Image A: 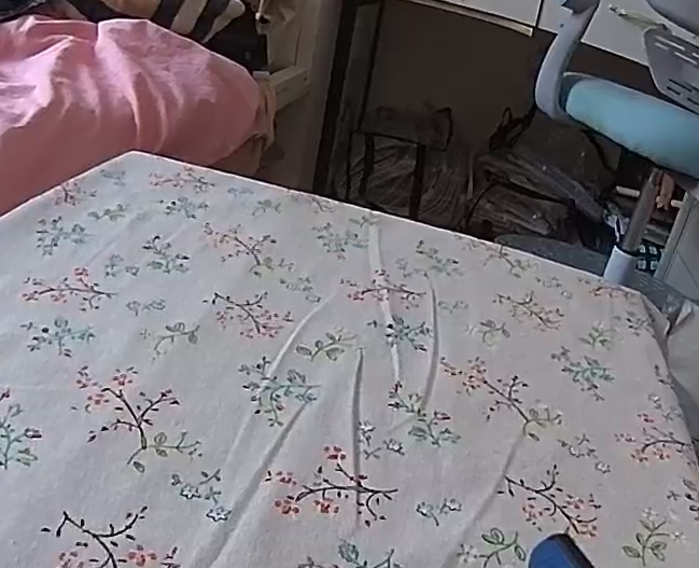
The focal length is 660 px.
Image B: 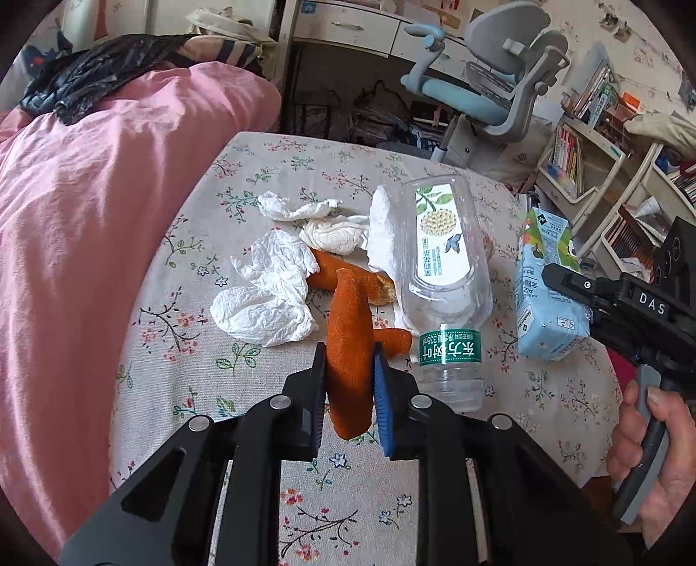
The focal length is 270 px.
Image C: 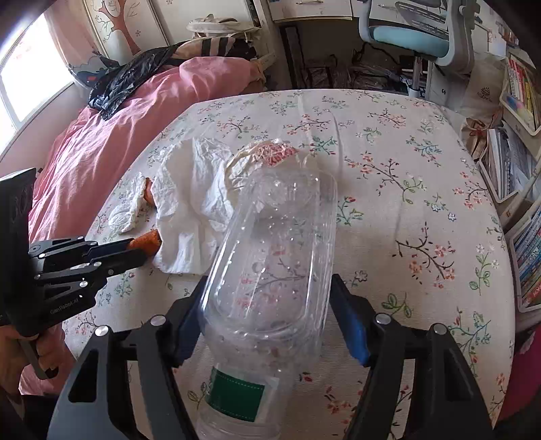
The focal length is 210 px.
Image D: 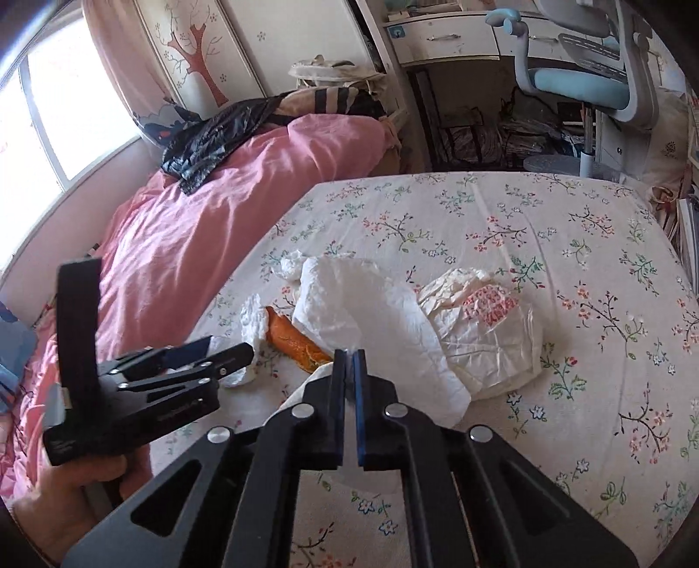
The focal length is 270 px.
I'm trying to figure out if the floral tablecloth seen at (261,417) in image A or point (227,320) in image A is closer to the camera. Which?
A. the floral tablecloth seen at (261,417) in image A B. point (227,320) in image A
A. the floral tablecloth seen at (261,417) in image A
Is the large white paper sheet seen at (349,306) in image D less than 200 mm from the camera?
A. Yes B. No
A. Yes
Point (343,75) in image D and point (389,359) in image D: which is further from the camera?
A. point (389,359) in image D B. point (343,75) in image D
B. point (343,75) in image D
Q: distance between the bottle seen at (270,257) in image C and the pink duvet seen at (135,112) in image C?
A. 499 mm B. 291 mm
A. 499 mm
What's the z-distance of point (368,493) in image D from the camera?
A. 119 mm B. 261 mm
A. 119 mm
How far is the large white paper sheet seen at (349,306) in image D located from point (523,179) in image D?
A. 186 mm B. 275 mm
B. 275 mm
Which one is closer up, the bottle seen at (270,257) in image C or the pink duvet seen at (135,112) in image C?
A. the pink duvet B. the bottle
B. the bottle
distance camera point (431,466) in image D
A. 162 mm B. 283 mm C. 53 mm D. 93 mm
C. 53 mm
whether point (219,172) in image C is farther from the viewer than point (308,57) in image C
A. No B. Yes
A. No
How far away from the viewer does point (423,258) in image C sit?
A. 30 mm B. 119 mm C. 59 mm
B. 119 mm
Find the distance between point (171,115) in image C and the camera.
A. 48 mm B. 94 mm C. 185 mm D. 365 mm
D. 365 mm
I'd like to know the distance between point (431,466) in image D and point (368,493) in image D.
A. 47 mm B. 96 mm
B. 96 mm
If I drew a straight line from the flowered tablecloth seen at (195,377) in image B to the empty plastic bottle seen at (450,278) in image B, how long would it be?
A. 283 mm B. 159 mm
B. 159 mm
